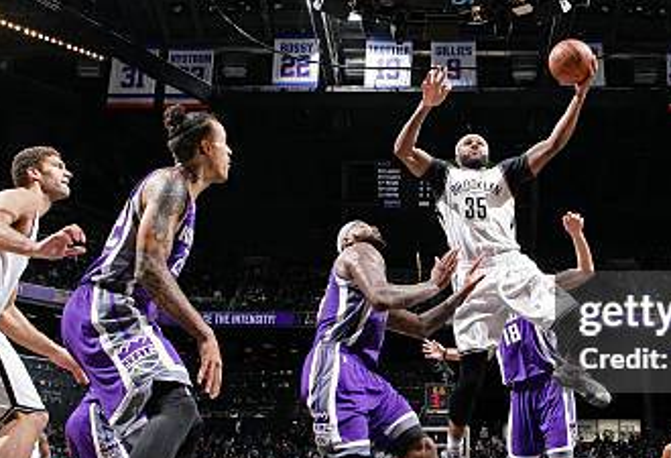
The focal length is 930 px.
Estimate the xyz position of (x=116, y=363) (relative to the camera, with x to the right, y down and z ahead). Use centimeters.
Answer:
(-85, 52, 383)

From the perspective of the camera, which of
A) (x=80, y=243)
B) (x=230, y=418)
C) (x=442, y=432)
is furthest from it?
(x=230, y=418)

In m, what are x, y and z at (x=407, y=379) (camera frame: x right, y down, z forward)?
(2.10, 4.33, 27.06)

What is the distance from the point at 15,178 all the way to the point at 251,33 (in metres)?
17.6

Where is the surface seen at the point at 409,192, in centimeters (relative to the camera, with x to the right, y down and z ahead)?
(182, -89, 2274)

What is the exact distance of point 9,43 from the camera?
72.5 ft

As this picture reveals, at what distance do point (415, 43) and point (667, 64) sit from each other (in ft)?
18.6

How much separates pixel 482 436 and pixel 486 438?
0.24 meters

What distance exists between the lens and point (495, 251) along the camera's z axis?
5770 mm

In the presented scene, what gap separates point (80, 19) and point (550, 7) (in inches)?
480

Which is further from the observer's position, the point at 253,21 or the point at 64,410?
the point at 64,410

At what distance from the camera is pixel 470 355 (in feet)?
19.0

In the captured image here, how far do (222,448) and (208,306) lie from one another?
387 cm

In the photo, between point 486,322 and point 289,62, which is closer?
point 486,322

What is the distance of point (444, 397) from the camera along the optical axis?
19618 millimetres

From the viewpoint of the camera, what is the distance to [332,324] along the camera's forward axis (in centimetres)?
476

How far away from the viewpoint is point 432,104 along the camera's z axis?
5.18 m

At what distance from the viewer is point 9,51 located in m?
22.6

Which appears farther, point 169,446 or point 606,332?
point 606,332

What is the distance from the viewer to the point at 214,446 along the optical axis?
2623 centimetres

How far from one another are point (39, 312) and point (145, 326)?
1011 inches

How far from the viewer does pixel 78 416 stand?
5.87 meters

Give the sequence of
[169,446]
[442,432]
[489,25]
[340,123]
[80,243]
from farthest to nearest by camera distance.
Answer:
[340,123], [442,432], [489,25], [80,243], [169,446]
